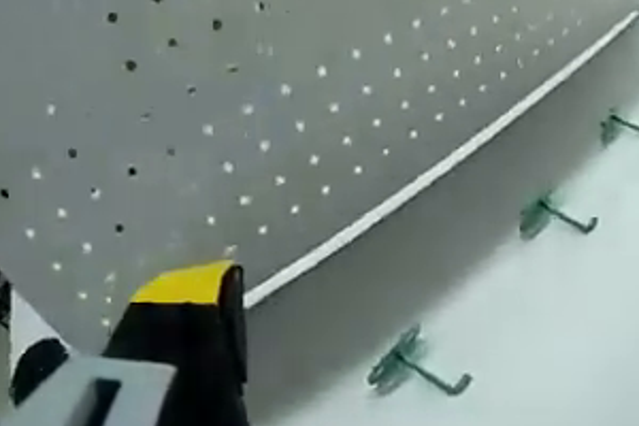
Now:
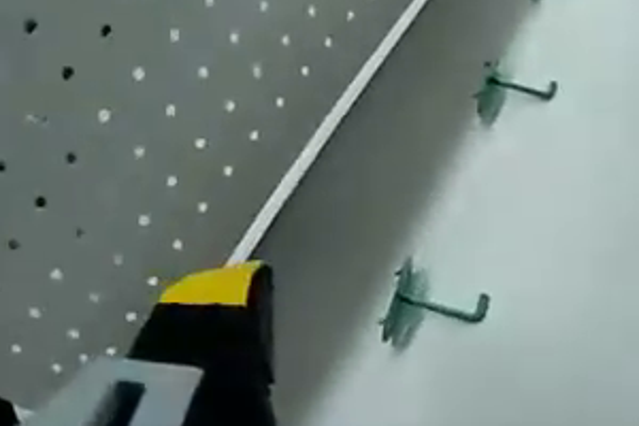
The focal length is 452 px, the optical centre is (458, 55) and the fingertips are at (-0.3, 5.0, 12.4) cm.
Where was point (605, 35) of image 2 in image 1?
out of view
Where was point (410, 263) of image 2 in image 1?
[417, 329]
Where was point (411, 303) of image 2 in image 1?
[404, 362]
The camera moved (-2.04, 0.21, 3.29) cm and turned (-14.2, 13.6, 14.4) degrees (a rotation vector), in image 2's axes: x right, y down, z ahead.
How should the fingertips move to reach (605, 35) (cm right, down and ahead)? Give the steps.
Match in image 1: out of view, so can't triangulate
Depth ~ 29.7 cm
Right of the camera ~ 10.1 cm
Down from the camera ~ -1.4 cm
Offset = (right, down, depth) - fingertips = (10.1, -1.4, 29.7) - (-0.3, 5.0, 12.4) = (10.4, -6.4, 17.3) cm
Is that point where the fingertips would close? no
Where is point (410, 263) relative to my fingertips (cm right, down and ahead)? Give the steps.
Match in image 1: (417, 329)
Lens distortion: too large to triangulate
Depth ~ 20.4 cm
Right of the camera ~ -2.4 cm
Down from the camera ~ 10.2 cm
Offset = (right, down, depth) - fingertips = (-2.4, 10.2, 20.4) - (-0.3, 5.0, 12.4) = (-2.1, 5.2, 8.0) cm
Is that point where the fingertips would close? no
